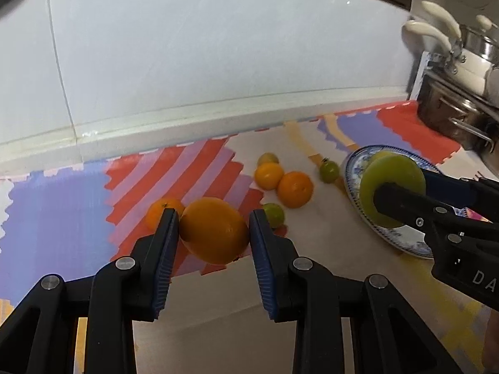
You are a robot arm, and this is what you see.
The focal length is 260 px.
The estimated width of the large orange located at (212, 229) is 3.3 centimeters.
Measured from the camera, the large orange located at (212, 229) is 10.9 centimeters away.
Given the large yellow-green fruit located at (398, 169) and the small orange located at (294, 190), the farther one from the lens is the small orange.
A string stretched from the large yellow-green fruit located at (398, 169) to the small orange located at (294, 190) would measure 13.8 centimeters.
